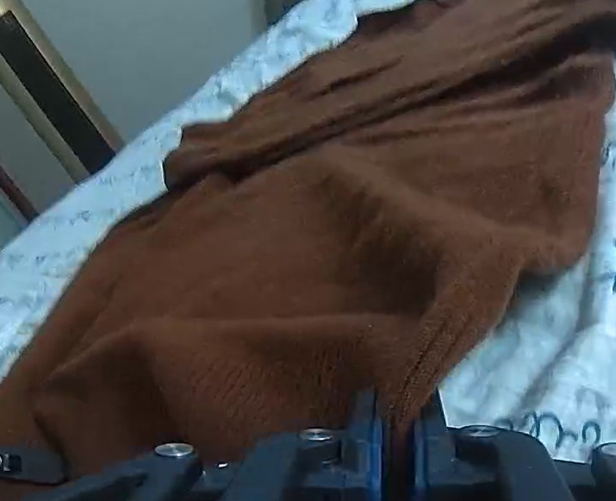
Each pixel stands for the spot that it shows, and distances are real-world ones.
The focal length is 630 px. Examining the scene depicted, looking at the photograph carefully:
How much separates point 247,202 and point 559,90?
19.0 cm

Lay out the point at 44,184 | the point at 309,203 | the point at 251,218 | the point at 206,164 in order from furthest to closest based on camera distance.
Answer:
the point at 44,184
the point at 206,164
the point at 251,218
the point at 309,203

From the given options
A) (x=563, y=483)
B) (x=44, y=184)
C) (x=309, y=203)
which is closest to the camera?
(x=563, y=483)

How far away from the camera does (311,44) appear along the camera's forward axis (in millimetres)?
729

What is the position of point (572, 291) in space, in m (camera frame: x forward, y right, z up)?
(0.198, 0.086, -0.013)

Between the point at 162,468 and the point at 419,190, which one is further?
the point at 419,190

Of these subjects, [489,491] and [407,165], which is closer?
[489,491]

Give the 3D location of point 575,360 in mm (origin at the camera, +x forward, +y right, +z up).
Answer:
(175, 78, -32)

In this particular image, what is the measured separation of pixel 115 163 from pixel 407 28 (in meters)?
0.430

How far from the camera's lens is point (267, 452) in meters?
0.091

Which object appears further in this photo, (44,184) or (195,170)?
(44,184)

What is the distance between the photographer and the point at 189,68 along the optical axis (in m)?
1.439

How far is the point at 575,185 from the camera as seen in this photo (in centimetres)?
22.9

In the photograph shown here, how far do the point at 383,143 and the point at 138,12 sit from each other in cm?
120.6

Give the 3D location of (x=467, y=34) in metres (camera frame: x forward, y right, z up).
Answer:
(0.429, 0.110, 0.153)

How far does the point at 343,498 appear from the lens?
88mm

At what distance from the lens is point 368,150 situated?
344 millimetres

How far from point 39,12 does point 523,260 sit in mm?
1453

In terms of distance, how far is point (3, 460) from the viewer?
0.306 m

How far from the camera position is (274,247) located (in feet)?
0.991

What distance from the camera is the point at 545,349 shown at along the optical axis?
0.187m

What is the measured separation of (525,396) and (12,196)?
1.524 m

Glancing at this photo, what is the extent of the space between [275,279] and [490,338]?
0.105 m
